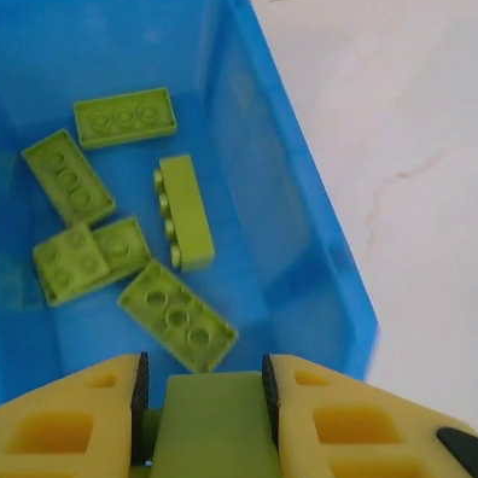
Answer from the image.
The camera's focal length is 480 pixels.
Input: Before the grasp: does the green lego near (63, 172) fit within a 8 centimetres grip aperture?
Output: Yes
Input: Determine whether the green brick near (216, 449) or the green lego near (63, 172) is closer to the camera.
Output: green brick
Input: What is the longest dimension of the lime-green rectangular plastic brick near (130, 117), in cm? Leave out the unit.
Output: 6
Input: How far is the lime-green rectangular plastic brick near (130, 117) from where the picture was taken, in cm? Leave out the unit.
Output: 31
